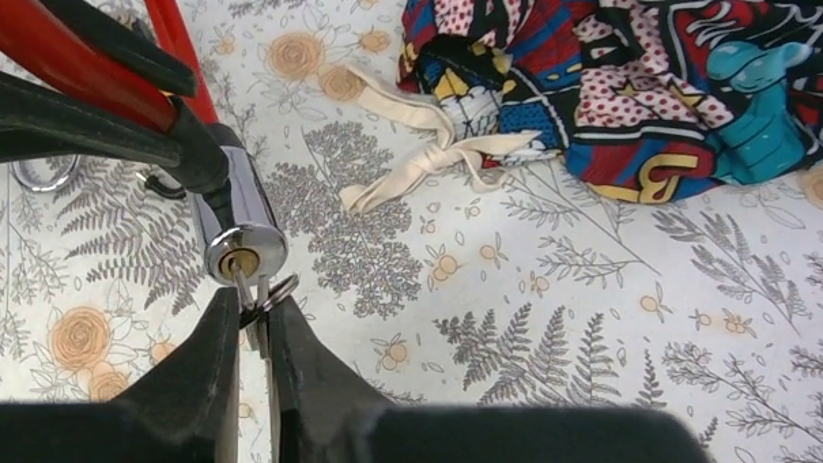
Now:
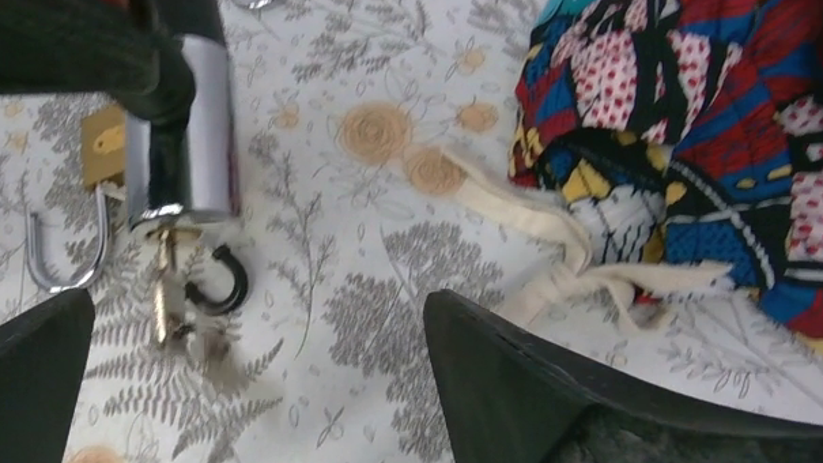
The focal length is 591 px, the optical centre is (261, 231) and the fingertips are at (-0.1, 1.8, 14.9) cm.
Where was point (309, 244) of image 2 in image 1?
[246, 142]
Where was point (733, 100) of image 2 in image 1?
[547, 18]
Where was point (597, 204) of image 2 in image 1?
[459, 100]
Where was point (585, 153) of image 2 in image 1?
[449, 62]
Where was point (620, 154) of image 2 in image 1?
[475, 63]
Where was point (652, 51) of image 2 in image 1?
out of view
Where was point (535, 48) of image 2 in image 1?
out of view
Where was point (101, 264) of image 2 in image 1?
[76, 168]
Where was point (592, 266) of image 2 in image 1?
[454, 143]
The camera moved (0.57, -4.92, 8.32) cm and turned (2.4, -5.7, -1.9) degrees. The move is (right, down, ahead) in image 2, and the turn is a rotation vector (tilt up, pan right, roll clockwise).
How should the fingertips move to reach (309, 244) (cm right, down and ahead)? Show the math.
Match in image 1: (246, 142)
Lens distortion: small
Corrected for the turn = (246, 142) rotated by (-2.4, 5.7, 1.9) degrees = (307, 168)
Shift in y = 168 - 244 = -76 px
Pixels from centre = 168 - 231 = -63 px
Depth = (focal length * move down - pixels from centre * move ahead) / shift = (591 * (-4.92) - (-63) * 8.32) / (-76) = (-2907.72 - (-524.16)) / (-76) = -2383.56 / (-76) = 31.4 cm
Right of the camera = (x - centre x) * depth / focal length = (309 - 261) * 31.4 / 591 = 2.6 cm
Down from the camera = (y - centre y) * depth / focal length = (244 - 231) * 31.4 / 591 = 0.7 cm
From the fingertips = (right, down, depth) - fingertips = (2.6, 0.7, 31.4) - (-0.1, 1.8, 14.9) = (2.7, -1.1, 16.5) cm
Would the fingertips close on that exact spot? no
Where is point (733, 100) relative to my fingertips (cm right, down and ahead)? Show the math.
Match in image 1: (547, 18)
Lens distortion: small
Corrected for the turn = (547, 18) rotated by (-2.4, 5.7, 1.9) degrees = (626, 45)
Shift in x = 626 - 733 = -107 px
Pixels from centre = 626 - 261 = 365 px
Depth = (focal length * move right - pixels from centre * move ahead) / shift = (591 * 0.57 - 365 * 8.32) / (-107) = (336.87 - 3036.8) / (-107) = -2699.93 / (-107) = 25.2 cm
Right of the camera ~ 20.5 cm
Down from the camera ~ -5.7 cm
From the fingertips = (right, down, depth) - fingertips = (20.5, -5.7, 25.2) - (-0.1, 1.8, 14.9) = (20.6, -7.5, 10.3) cm
Would the fingertips close on that exact spot? no
